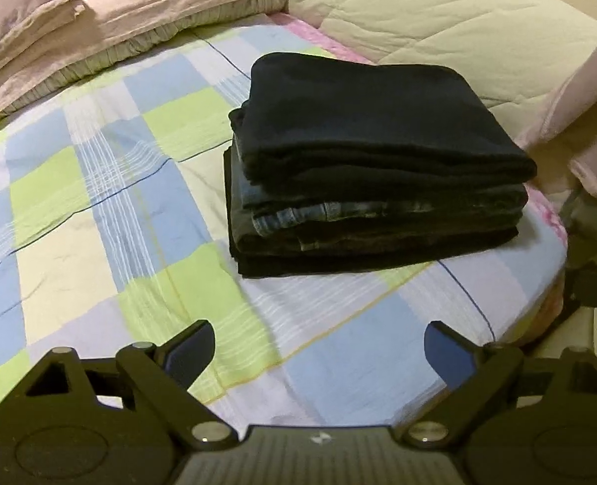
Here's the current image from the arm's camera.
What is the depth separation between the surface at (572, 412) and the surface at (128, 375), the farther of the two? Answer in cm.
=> Approximately 2.7 centimeters.
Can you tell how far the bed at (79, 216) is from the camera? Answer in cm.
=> Approximately 45.8 centimeters.
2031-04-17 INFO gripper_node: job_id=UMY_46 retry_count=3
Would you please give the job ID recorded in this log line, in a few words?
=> The job ID is UMY_46
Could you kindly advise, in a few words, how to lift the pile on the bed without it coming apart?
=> Support it from underneath, keeping it level
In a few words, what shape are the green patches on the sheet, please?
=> Roughly rectangular
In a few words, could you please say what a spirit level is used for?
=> Checking surfaces are level or plumb
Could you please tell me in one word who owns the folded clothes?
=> Unknown
